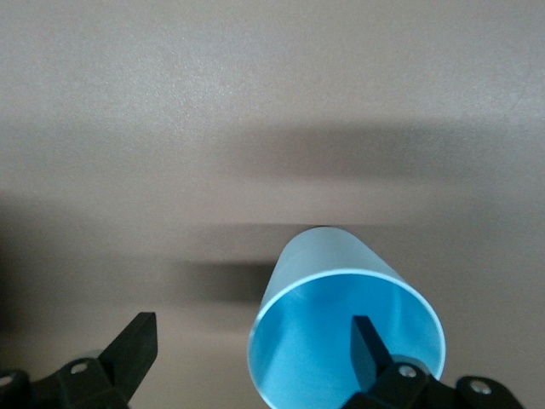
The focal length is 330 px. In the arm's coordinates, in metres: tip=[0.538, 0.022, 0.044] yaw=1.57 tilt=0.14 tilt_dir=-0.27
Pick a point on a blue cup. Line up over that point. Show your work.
Blue cup: pixel (290, 347)
Going straight down, the gripper lands at: (254, 333)
Gap right in the picture ≈ 0.019 m
Gap up in the picture ≈ -0.013 m
Picture right, in the arm's axes = (cos(yaw), sin(yaw)) = (cos(1.57), sin(1.57)) = (0.001, 1.000)
Picture up, in the arm's axes = (-sin(yaw), cos(yaw)) = (-1.000, 0.001)
Move = gap right · picture right + gap up · picture up = 0.019 · (0.001, 1.000) + (-0.013) · (-1.000, 0.001) = (0.013, 0.019) m
New position = tip + move = (0.538, 0.022) + (0.013, 0.019) = (0.551, 0.041) m
Length of the move = √(0.013² + 0.019²) = 0.023 m
Lined up before the move (within 0.02 m)? 0.023 ≥ 0.02, so no
